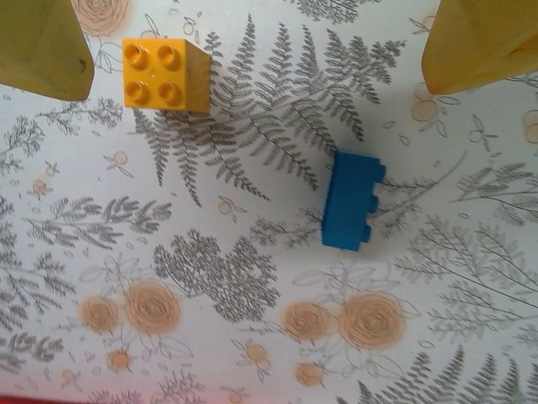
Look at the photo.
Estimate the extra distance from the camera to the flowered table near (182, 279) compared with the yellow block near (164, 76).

6.7 cm

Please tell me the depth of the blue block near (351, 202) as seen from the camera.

16.3 cm

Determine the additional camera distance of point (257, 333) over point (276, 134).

3.0 cm

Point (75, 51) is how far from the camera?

8.5 cm

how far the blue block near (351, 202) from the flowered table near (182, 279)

12.5 cm

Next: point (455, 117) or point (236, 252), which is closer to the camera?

Point (455, 117)

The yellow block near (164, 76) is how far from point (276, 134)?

6.8 cm

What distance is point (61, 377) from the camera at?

25.3 cm

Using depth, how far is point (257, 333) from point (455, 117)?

17.7 cm

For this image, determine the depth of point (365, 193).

16.1 cm

